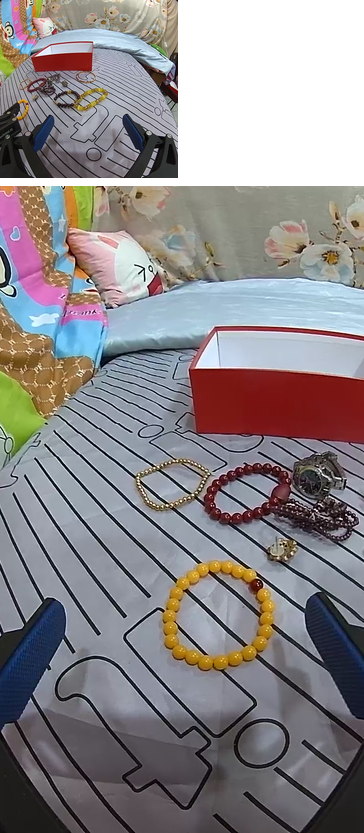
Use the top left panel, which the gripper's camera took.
depth of pixel (135, 71) (mm) = 294
the blue quilt at (115, 41) range from camera (mm) = 590
pixel (33, 120)-pixel (116, 58) closer to camera = pixel (33, 120)
pixel (96, 96) compared to pixel (118, 128), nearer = pixel (118, 128)
foreground pick, pixel (104, 127) vs pixel (107, 153) = pixel (107, 153)
